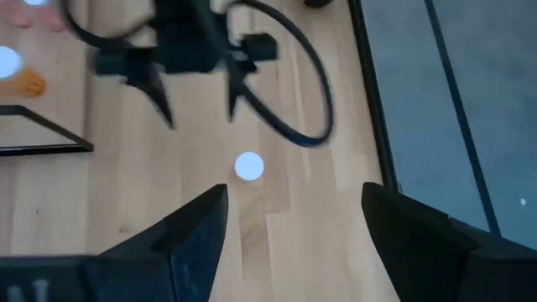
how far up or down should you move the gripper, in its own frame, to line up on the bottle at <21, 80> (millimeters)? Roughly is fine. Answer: 15 up
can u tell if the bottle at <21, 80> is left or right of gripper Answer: left
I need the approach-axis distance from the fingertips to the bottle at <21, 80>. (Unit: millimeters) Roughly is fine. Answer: 271
